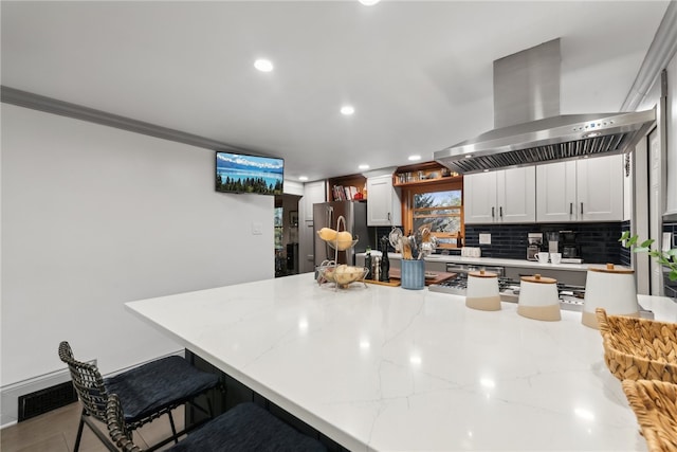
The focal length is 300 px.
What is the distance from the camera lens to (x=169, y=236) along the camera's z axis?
9.52ft

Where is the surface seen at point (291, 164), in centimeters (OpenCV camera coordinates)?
(-69, -90, 433)

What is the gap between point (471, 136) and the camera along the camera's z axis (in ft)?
10.0

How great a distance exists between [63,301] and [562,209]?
4.74 metres

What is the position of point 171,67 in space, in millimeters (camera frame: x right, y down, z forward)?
(-1007, -959, 1791)

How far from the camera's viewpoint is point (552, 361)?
801mm

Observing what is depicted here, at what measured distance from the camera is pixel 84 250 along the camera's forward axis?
2.39m

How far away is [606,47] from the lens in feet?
5.22

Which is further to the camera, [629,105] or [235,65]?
[629,105]

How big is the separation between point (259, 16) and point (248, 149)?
2298 millimetres

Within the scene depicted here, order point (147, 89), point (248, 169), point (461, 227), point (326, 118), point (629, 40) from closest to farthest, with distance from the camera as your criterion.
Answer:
1. point (629, 40)
2. point (147, 89)
3. point (326, 118)
4. point (248, 169)
5. point (461, 227)

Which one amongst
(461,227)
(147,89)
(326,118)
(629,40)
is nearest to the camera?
(629,40)

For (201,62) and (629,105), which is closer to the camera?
(201,62)

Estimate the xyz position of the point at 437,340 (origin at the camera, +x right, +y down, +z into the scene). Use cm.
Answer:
(32, 37, 96)

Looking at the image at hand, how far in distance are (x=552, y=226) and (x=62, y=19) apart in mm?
4508

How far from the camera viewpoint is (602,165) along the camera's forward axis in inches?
119

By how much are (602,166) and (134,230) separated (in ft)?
15.1

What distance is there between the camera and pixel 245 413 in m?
0.99

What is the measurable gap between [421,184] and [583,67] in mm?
2900

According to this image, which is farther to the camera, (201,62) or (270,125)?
(270,125)

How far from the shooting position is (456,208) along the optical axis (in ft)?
14.5

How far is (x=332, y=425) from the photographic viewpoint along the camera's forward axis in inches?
22.4

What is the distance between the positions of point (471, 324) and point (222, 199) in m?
2.96
